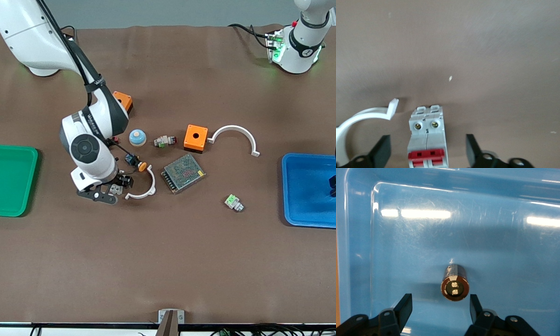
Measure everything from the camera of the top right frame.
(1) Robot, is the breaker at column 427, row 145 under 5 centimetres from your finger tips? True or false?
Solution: True.
